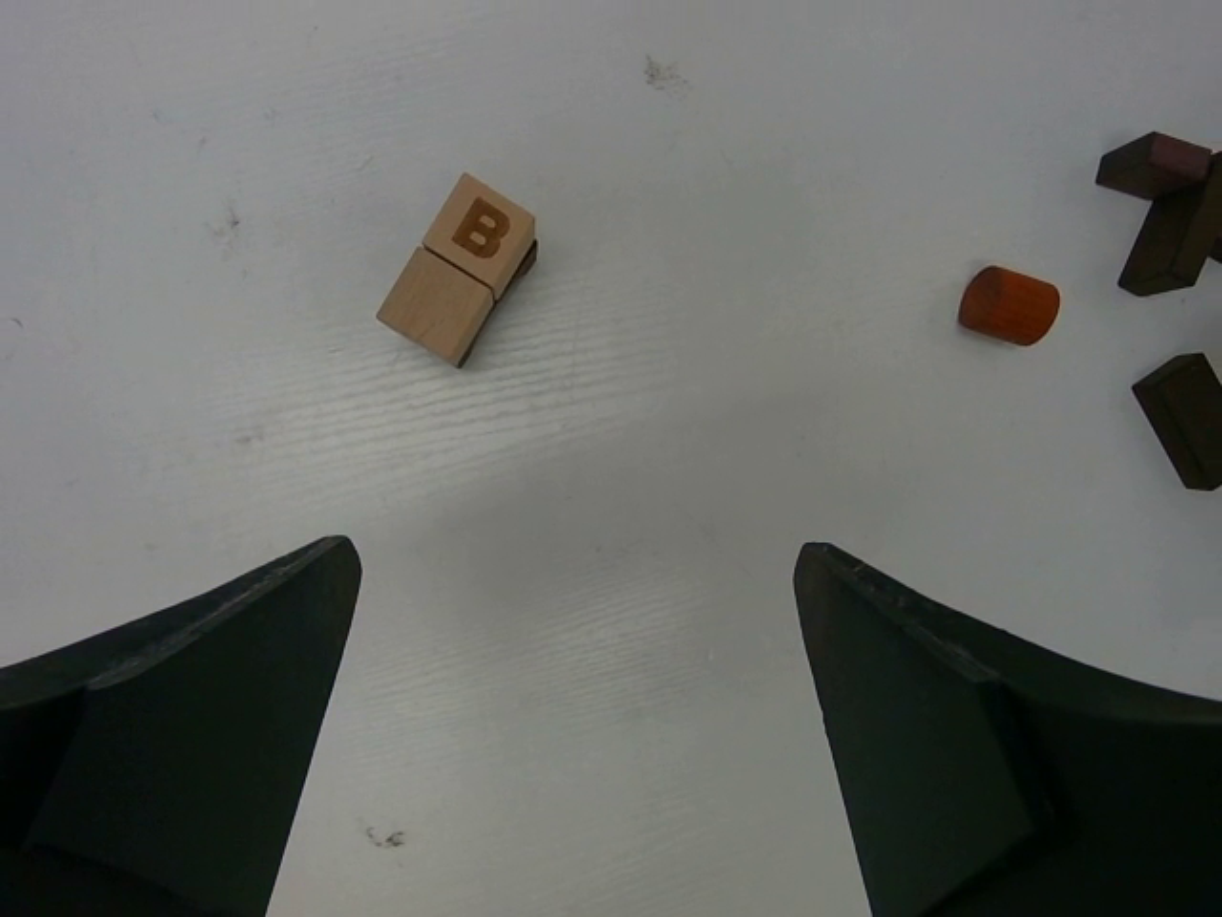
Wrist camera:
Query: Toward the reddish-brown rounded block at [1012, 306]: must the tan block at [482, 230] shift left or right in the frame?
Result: Right.
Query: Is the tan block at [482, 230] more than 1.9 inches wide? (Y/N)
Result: N.
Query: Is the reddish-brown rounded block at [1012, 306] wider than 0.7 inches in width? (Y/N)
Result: Y.
